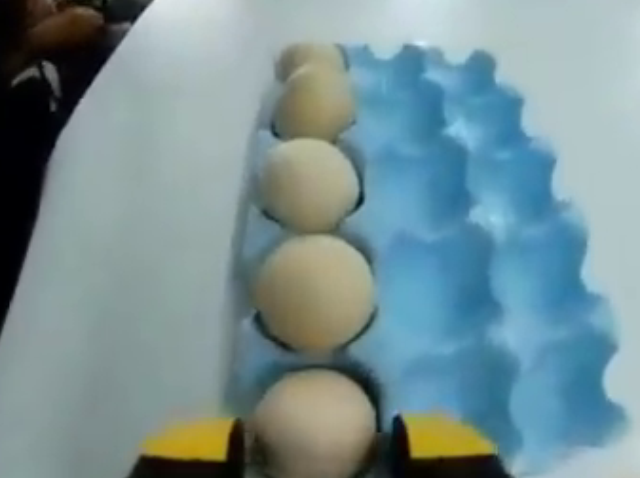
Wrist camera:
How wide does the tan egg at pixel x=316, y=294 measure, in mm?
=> 40mm
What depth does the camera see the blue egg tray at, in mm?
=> 127mm
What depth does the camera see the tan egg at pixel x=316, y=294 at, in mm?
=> 123mm
